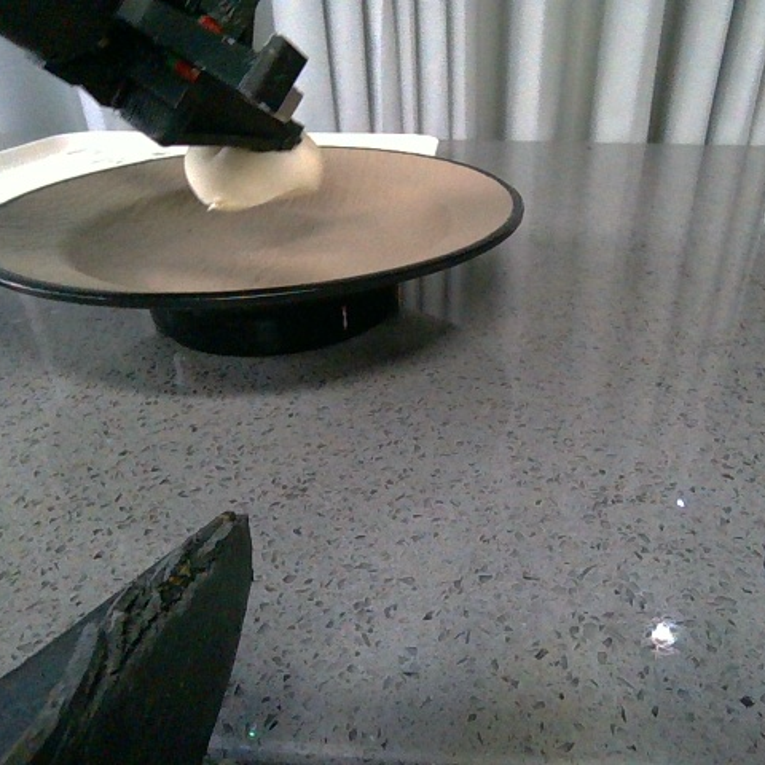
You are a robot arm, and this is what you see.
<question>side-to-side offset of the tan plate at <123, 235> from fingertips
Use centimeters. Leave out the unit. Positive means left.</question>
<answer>+15.8</answer>
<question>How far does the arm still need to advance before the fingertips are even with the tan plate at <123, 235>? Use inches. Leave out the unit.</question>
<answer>8.4</answer>
